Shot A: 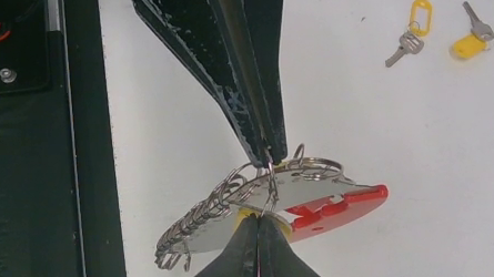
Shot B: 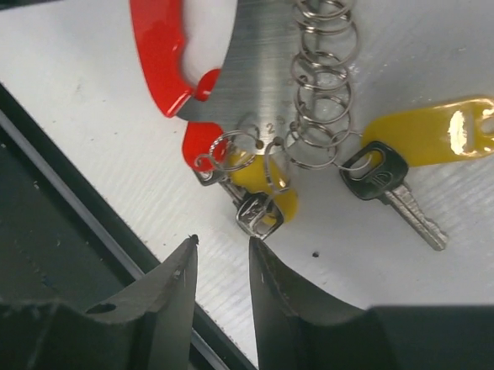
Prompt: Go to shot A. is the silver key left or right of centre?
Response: right

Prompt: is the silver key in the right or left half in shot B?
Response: right

